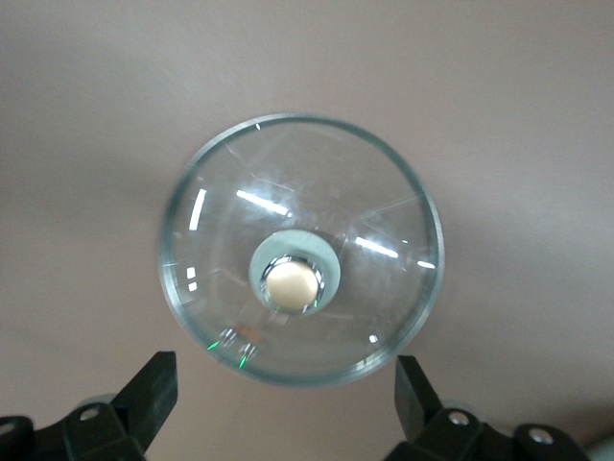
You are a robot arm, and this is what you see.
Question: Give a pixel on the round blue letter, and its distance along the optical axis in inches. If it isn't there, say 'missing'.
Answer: missing

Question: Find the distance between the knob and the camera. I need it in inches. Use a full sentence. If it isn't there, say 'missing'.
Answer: From where the picture was taken, the knob is about 10.5 in away.

